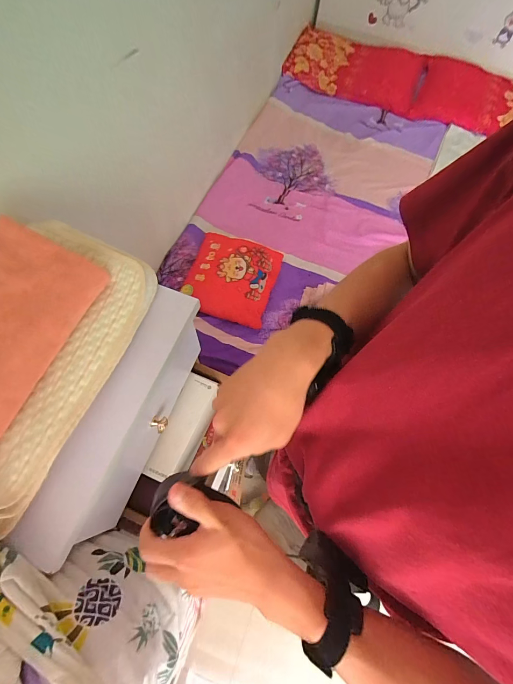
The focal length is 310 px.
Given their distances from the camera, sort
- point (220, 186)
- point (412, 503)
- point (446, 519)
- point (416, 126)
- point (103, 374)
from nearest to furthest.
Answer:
1. point (446, 519)
2. point (412, 503)
3. point (103, 374)
4. point (220, 186)
5. point (416, 126)

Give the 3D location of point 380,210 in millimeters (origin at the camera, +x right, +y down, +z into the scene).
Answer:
(548, -578, 1378)

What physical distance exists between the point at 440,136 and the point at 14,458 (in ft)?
6.790

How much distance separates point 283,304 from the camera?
1.110 meters

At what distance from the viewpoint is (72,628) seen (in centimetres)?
36.8

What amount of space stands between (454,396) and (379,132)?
174.8 centimetres

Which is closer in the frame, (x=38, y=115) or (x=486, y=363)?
(x=486, y=363)

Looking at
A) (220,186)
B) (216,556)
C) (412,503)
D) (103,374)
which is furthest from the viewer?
(220,186)

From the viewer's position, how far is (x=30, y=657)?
0.326 m

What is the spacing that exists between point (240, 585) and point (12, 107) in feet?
4.524

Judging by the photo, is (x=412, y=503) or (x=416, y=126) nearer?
(x=412, y=503)

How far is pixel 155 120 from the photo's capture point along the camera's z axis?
1.091 m

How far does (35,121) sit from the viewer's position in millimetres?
993

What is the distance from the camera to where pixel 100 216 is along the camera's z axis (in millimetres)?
1489

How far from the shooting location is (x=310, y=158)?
1.442m

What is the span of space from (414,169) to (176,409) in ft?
5.187

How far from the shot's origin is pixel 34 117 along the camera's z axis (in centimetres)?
99.1

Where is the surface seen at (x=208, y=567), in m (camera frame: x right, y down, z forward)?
(-0.043, 0.203, 0.283)

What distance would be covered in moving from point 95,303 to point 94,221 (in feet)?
4.005

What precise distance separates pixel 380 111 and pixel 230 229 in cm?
112.5

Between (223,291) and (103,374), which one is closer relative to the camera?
(103,374)

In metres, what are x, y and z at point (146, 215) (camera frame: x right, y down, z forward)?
(-0.568, -0.654, 1.617)

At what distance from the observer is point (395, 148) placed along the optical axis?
1.530 meters
